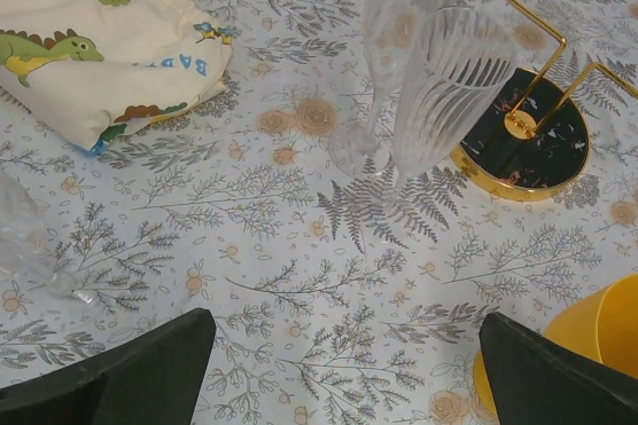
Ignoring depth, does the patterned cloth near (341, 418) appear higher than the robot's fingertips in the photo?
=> No
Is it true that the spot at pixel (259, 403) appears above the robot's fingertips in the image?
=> No
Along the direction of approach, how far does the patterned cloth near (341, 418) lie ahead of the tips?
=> Roughly 5.1 cm
